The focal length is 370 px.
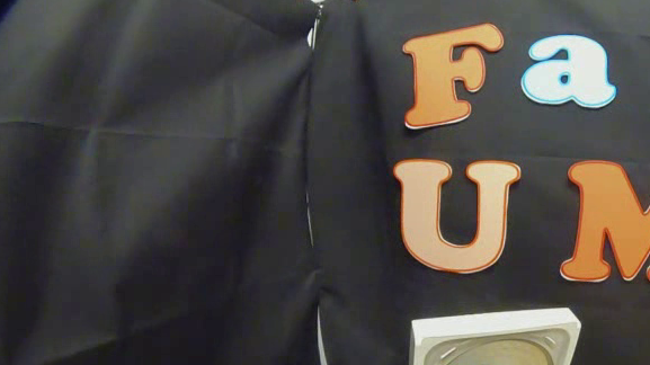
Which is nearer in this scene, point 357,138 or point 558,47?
point 558,47

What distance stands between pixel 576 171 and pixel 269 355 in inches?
34.78

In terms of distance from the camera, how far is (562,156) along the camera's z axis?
2.056 ft

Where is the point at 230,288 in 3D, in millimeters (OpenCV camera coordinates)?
(-234, 256, 782)

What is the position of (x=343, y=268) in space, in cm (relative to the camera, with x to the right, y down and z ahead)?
(4.1, 25.9, 94.9)

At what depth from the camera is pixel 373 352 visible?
0.913m

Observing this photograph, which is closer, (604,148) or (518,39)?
(604,148)

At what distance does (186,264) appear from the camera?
697mm

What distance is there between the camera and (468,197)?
73.9 cm

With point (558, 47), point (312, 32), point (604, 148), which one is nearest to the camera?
point (604, 148)

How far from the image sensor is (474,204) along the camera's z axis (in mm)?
729

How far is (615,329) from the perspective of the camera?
1.686ft

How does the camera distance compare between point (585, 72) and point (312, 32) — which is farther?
point (312, 32)

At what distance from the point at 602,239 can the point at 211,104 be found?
0.917 m

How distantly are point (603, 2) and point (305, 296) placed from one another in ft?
3.882

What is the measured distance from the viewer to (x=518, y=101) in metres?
0.694

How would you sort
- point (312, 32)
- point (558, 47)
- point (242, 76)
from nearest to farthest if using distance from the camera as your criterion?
1. point (558, 47)
2. point (242, 76)
3. point (312, 32)

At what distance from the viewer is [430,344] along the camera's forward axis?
31.7 centimetres

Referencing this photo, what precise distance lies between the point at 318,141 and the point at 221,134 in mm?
298

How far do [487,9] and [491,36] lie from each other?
0.102 meters

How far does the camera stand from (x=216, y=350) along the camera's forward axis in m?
0.708

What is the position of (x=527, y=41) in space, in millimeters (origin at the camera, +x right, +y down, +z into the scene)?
(430, -399, 694)

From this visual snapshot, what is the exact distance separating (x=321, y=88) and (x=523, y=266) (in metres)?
0.756
